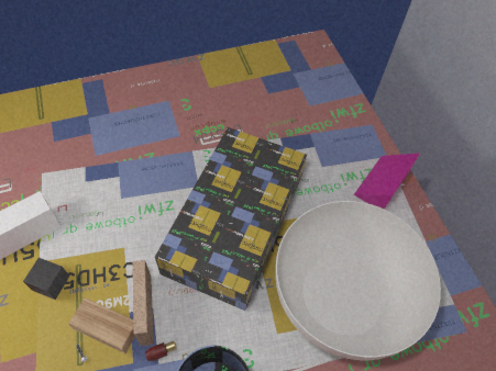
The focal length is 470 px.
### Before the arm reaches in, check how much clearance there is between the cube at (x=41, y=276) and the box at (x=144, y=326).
99 mm

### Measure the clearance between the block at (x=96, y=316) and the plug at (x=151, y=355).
24 mm

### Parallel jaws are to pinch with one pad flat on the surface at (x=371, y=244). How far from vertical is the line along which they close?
48 degrees

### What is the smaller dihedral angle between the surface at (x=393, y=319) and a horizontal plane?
42 degrees

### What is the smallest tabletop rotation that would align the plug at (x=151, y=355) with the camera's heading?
63 degrees

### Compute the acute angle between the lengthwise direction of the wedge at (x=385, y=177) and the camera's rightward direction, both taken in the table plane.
54 degrees

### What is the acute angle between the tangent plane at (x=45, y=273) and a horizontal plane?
0 degrees

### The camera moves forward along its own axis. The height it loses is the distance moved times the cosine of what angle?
32 degrees

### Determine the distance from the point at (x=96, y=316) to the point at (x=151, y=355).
87 mm

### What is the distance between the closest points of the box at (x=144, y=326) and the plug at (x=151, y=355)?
5 mm

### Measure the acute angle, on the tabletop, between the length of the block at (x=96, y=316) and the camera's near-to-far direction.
71 degrees

